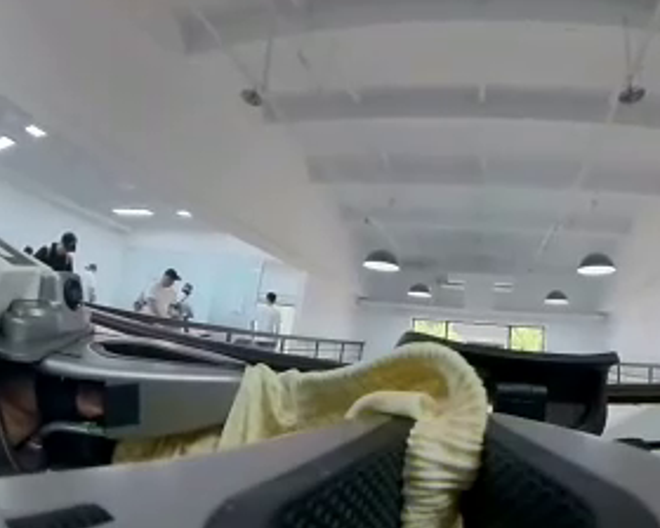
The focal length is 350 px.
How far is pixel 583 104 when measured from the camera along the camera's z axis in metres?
2.888

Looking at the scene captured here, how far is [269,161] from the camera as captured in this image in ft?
16.792

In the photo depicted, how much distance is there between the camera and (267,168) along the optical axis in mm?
5128

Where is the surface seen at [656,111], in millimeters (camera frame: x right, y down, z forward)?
(3322, -1632, 2485)

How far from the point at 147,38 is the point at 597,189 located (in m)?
5.670

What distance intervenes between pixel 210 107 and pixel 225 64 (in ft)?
1.840

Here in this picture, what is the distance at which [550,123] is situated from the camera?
332.2 cm

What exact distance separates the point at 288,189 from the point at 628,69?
476.8cm

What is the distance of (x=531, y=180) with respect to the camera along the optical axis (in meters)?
4.314

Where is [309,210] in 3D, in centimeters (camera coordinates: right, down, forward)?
(-35.6, -89.6, 618.7)

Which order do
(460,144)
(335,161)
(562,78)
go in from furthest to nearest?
(335,161) → (460,144) → (562,78)

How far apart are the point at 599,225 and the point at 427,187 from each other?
3096 mm

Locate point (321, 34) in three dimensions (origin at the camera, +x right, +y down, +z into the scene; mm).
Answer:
(-187, -2134, 3054)

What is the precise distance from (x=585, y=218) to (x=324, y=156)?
439.4 centimetres

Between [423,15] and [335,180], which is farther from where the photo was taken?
[335,180]

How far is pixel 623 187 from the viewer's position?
3.705 metres

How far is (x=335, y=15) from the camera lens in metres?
2.766

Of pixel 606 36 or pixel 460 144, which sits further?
pixel 460 144

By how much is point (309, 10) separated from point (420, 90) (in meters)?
1.483

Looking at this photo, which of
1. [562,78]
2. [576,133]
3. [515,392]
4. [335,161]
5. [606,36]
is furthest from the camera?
[335,161]

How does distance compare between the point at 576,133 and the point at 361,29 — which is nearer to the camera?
the point at 361,29

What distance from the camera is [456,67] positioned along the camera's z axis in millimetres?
3009

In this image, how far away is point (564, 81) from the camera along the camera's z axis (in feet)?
8.773
